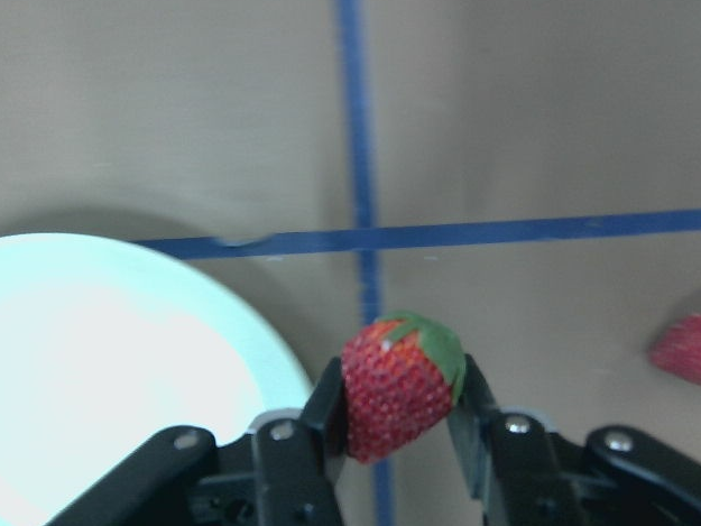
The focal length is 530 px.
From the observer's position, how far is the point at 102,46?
0.181 m

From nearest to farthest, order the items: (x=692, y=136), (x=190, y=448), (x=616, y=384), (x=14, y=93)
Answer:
(x=190, y=448) < (x=14, y=93) < (x=692, y=136) < (x=616, y=384)

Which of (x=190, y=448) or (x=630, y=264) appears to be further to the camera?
(x=630, y=264)

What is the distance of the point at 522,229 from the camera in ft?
0.688

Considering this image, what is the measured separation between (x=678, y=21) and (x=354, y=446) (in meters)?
0.191

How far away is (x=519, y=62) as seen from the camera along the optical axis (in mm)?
191

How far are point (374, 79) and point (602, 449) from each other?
141 mm

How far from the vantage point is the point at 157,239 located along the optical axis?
7.87 inches

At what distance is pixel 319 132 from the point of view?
19.4cm

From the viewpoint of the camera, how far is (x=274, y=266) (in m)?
0.207

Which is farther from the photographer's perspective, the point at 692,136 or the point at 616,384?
the point at 616,384

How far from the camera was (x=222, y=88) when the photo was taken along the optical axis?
7.39 inches

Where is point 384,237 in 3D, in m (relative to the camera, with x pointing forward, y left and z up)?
(0.207, -0.013, 0.010)

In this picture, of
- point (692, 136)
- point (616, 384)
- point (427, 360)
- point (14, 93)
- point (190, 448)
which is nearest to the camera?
point (190, 448)

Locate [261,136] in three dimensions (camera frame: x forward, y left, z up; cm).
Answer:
(19.3, 3.3, 4.7)

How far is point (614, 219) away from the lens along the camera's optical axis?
21.1 centimetres

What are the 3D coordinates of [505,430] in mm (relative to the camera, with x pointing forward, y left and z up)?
(110, -33, -35)

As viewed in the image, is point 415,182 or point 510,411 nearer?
point 510,411

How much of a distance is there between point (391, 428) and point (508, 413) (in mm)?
29

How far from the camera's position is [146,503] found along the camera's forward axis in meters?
0.090

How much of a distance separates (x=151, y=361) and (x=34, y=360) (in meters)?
0.044

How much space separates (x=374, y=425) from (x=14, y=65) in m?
0.170
